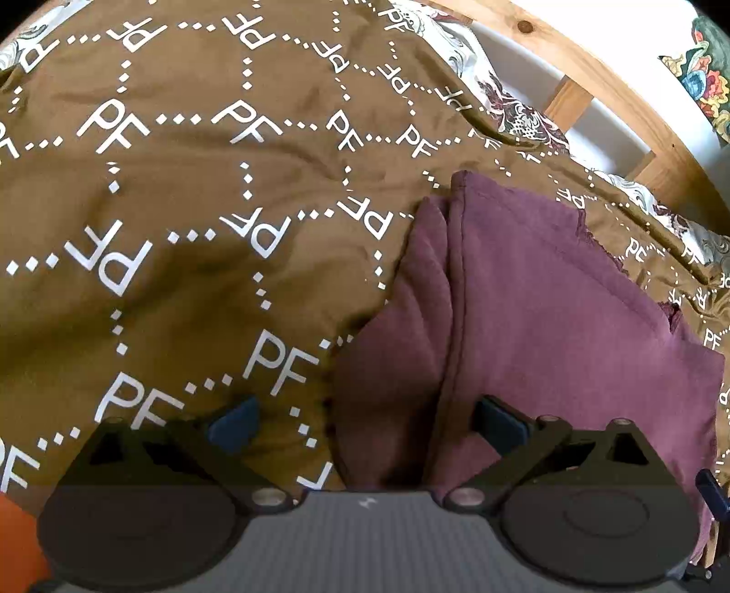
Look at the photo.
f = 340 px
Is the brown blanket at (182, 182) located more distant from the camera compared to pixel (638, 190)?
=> no
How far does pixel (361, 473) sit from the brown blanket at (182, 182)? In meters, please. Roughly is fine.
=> 0.16 meters or so.
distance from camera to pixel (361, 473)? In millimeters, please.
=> 140 millimeters from the camera.
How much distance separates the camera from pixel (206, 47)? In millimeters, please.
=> I'd say 132 millimeters.
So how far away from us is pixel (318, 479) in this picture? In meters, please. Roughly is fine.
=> Close to 0.14 meters.
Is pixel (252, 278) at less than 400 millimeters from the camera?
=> yes
